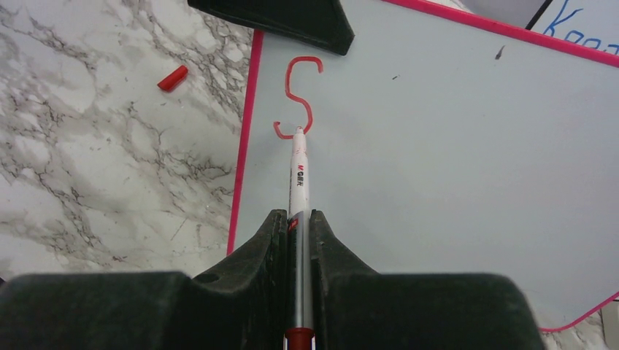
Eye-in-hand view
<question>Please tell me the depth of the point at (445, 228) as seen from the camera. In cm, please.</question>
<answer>The camera is 29.0 centimetres from the point at (445, 228).</answer>
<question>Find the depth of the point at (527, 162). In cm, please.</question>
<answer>Around 24.0 centimetres.</answer>
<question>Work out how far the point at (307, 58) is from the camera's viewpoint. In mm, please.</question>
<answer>Around 190 millimetres.</answer>
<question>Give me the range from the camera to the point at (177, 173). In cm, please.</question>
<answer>The camera is 37.5 centimetres from the point at (177, 173).</answer>
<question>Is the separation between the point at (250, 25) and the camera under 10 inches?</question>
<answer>yes</answer>
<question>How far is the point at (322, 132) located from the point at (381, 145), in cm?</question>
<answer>Looks like 4.4 centimetres.</answer>
